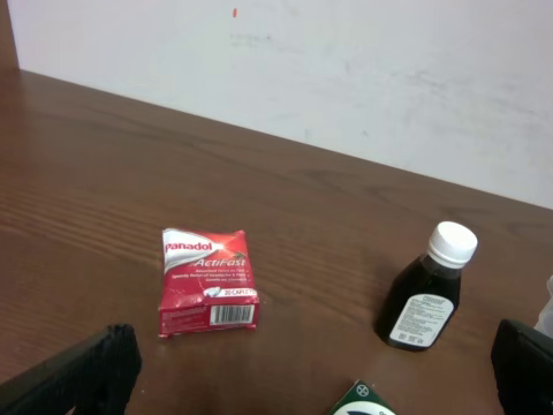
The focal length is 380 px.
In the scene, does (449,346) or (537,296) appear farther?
(537,296)

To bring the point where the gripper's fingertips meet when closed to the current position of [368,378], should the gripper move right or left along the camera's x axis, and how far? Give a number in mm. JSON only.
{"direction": "right", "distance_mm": 62}

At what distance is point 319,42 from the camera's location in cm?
53.2

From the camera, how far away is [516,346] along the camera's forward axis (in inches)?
3.15

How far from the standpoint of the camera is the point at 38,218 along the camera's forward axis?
0.36 m

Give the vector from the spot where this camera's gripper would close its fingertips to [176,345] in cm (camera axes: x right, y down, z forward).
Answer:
(-7.8, 6.5, 17.9)

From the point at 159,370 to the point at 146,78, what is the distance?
1.655 ft

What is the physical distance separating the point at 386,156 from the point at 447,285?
0.37 m

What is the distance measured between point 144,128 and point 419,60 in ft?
1.34

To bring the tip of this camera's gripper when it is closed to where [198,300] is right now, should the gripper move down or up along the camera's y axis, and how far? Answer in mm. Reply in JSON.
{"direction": "down", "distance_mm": 31}

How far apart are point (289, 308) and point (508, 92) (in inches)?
17.48

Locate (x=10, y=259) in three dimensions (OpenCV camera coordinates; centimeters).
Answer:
(-21.2, 4.2, 31.7)

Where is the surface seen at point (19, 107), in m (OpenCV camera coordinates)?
(-0.360, -0.140, 0.553)

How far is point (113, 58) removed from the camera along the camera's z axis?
2.038ft

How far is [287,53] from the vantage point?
1.811 ft

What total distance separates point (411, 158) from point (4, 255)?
0.53 meters

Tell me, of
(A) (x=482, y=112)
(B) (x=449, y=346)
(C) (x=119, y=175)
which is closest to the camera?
(B) (x=449, y=346)

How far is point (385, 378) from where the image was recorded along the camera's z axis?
27.5 cm

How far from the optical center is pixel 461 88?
0.52m

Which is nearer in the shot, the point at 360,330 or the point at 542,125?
the point at 360,330

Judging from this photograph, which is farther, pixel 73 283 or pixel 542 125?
pixel 542 125

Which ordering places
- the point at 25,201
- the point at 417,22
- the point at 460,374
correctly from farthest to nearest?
1. the point at 417,22
2. the point at 25,201
3. the point at 460,374

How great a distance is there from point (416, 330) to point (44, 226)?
338mm

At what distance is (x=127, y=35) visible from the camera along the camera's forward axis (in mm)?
597

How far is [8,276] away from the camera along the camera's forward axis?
30.3cm

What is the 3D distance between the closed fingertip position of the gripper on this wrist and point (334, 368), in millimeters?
204

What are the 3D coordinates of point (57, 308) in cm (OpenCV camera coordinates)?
(-15.9, 7.4, 28.5)
